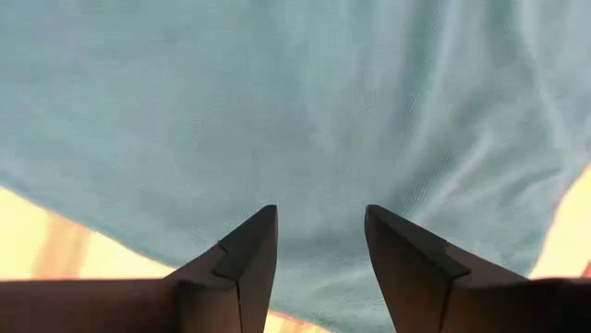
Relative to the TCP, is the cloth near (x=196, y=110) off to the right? No
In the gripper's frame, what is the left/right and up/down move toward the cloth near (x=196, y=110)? Left: 6.1 centimeters, up: 3.2 centimeters
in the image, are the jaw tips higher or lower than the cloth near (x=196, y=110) Lower
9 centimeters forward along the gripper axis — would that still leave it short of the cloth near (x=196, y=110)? No
